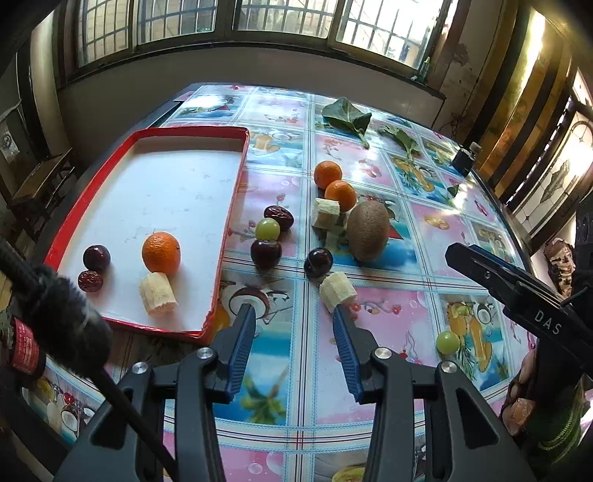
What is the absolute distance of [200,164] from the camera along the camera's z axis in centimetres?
26.9

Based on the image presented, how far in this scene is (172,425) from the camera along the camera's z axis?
109mm

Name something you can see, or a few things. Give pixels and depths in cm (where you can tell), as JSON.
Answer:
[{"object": "red-rimmed white tray", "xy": [237, 174]}, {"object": "green grape", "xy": [268, 228], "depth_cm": 20.4}, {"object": "red date", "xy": [90, 281]}, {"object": "dark cherry", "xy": [96, 257]}, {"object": "wooden chair", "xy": [33, 185]}, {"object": "kiwi", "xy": [368, 230], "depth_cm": 20.0}]

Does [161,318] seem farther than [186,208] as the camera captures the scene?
No

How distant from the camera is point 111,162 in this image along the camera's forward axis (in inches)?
8.80

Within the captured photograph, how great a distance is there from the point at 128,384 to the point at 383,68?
1440 mm

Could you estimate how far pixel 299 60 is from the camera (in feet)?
2.886

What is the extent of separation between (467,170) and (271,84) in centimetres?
105.6

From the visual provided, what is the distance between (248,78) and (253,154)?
3.385ft

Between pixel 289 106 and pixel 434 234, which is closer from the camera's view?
pixel 434 234

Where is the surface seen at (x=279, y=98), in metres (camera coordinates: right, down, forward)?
(-0.034, -0.344, 0.434)

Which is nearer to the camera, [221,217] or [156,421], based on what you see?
[156,421]

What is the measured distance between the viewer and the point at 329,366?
15.9 centimetres

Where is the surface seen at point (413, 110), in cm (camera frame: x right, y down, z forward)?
(72.0, -84.9, 105.6)

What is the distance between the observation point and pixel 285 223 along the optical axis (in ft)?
0.723

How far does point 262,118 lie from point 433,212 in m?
0.349

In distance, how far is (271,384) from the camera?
0.145 meters

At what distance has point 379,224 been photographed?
0.200m
